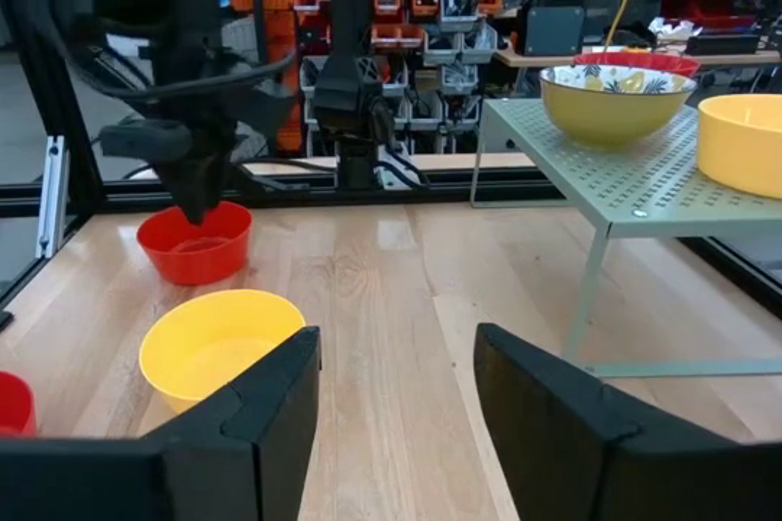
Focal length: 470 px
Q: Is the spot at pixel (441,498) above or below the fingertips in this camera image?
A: below
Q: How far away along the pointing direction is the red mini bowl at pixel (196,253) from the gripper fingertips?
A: ~32.7 centimetres
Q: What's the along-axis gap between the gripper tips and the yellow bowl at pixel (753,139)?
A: ~21.0 centimetres
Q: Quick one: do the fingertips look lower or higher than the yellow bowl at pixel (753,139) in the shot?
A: lower
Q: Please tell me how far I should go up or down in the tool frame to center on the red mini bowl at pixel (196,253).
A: 9.4 centimetres down
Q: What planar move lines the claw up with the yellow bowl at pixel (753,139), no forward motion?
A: 24.8 centimetres right / 2.5 centimetres up
